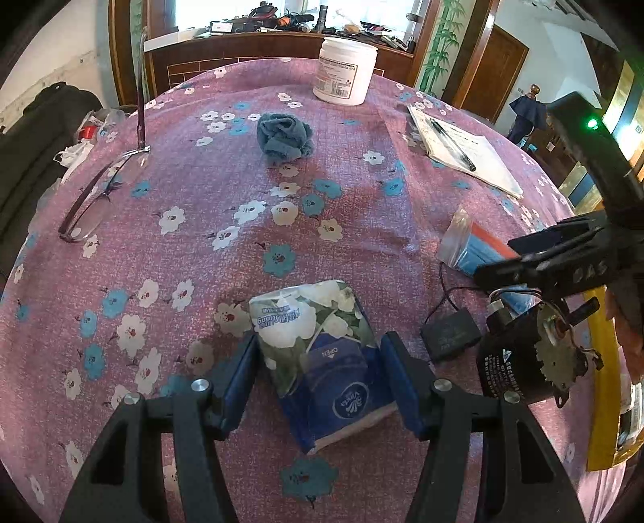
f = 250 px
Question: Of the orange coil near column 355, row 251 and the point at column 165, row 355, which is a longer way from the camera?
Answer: orange coil not visible

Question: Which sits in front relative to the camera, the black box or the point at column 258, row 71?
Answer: the black box

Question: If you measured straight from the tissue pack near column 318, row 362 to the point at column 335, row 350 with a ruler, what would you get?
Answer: approximately 0.9cm

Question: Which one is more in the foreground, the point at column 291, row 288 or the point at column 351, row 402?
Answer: the point at column 351, row 402

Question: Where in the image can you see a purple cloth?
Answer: column 201, row 209

